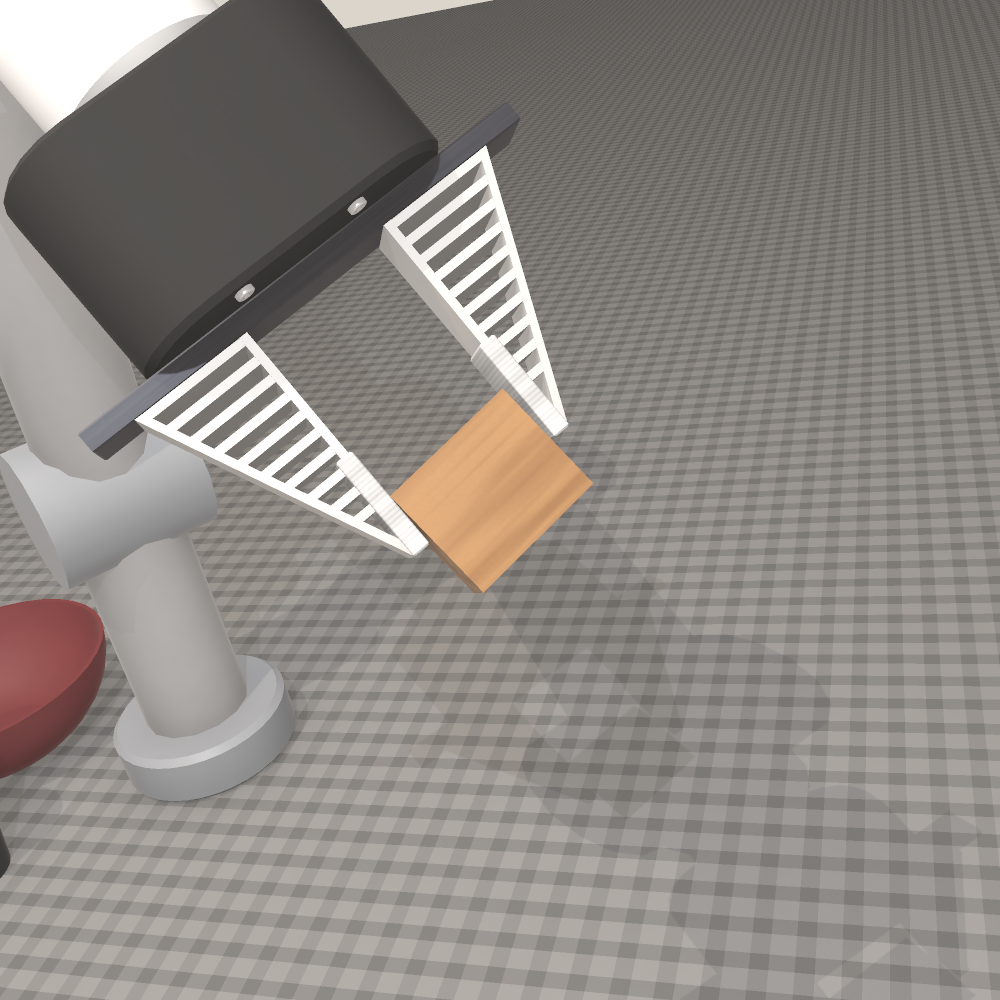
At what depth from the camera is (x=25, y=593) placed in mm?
1051

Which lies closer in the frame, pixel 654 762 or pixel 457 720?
pixel 654 762

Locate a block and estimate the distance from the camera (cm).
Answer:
(490,492), 29.3 cm

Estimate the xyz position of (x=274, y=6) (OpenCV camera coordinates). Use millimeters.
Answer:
(-53, -115, 277)

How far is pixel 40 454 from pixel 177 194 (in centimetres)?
43.0

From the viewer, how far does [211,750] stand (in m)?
0.74

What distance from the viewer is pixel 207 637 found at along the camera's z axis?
2.429 ft

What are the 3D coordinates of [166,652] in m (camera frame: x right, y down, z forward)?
(-0.204, 0.093, 0.726)

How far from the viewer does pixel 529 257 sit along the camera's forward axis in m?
1.61

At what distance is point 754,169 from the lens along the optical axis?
1.77 meters

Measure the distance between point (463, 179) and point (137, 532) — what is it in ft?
1.45

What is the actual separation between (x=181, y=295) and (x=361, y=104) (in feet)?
0.20

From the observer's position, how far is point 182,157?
270 mm

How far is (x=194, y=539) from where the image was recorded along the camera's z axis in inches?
42.35

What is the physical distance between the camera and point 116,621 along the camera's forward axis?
717mm

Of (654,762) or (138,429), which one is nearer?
(138,429)

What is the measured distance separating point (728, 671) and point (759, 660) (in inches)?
0.86

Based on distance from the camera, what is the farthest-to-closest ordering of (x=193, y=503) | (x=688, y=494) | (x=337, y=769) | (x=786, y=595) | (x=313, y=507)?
1. (x=688, y=494)
2. (x=786, y=595)
3. (x=337, y=769)
4. (x=193, y=503)
5. (x=313, y=507)
